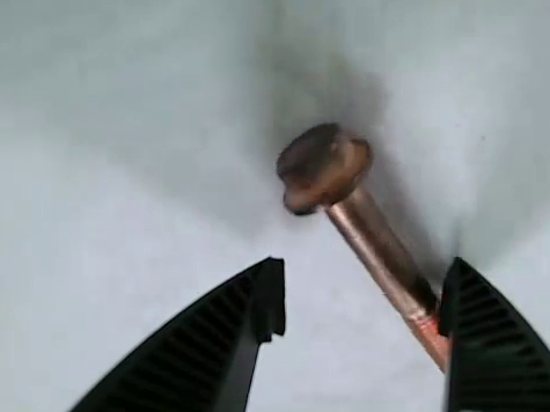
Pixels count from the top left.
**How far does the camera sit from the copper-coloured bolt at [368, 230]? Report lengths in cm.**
11.5

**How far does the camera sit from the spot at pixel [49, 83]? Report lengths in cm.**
12.6

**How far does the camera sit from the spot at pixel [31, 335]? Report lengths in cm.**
17.9

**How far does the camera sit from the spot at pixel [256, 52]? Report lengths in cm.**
10.8

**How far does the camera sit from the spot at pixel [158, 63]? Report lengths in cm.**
11.6

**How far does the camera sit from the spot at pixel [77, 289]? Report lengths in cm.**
16.1

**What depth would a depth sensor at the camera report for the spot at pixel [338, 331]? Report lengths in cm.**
14.3

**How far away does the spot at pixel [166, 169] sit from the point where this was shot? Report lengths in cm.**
13.0

